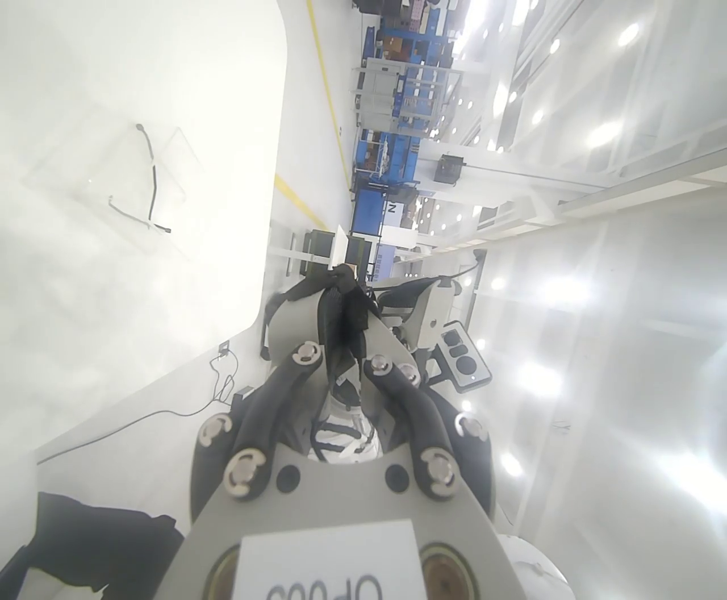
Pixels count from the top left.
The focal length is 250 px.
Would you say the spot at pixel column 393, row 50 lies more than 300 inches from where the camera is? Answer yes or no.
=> No
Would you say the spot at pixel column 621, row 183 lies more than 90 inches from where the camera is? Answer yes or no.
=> Yes
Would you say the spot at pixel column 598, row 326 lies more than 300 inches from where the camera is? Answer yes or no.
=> No
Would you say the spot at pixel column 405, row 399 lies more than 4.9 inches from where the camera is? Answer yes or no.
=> No
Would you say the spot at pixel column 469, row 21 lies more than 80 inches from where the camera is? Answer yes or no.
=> Yes
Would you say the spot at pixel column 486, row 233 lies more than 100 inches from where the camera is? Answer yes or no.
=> Yes
